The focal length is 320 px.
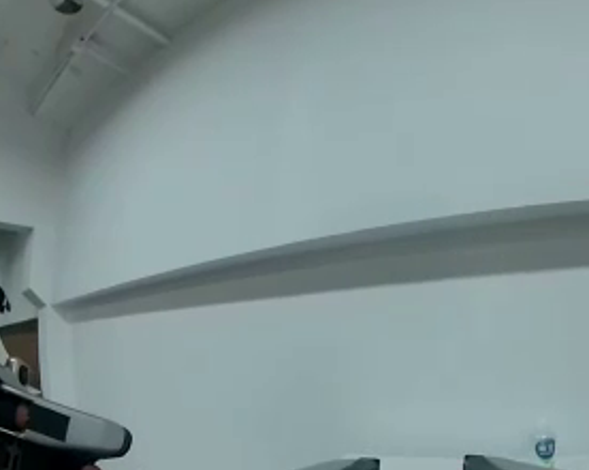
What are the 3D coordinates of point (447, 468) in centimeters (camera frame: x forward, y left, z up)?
(67.3, -37.7, -64.2)

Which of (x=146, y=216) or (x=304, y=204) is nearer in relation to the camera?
(x=304, y=204)

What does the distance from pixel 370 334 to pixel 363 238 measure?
32.1 centimetres

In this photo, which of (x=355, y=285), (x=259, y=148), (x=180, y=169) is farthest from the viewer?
(x=180, y=169)

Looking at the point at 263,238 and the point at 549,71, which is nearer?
the point at 549,71

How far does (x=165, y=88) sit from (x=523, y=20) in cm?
188.2

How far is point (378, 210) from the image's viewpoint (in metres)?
0.945

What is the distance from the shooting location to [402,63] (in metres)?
1.037

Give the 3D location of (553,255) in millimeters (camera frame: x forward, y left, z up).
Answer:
(725, -722, -30)

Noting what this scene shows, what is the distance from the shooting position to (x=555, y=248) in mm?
726

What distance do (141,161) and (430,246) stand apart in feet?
5.510

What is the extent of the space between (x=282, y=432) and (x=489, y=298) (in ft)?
3.081

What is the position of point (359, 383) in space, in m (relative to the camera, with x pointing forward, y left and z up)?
(1.009, -0.197, -0.496)

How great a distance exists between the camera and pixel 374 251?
1089 millimetres

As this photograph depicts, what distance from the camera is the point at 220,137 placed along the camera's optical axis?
1.507 meters

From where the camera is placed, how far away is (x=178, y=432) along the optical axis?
61.67 inches

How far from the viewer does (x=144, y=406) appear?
5.896ft

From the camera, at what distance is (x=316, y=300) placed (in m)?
1.189

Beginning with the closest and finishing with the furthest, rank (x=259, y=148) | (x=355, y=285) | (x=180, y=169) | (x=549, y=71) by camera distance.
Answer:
1. (x=549, y=71)
2. (x=355, y=285)
3. (x=259, y=148)
4. (x=180, y=169)

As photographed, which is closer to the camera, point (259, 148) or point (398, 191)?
point (398, 191)

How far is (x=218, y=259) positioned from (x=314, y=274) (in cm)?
39.7

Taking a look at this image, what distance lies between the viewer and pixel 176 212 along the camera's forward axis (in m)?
1.586

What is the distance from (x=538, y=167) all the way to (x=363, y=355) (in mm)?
797
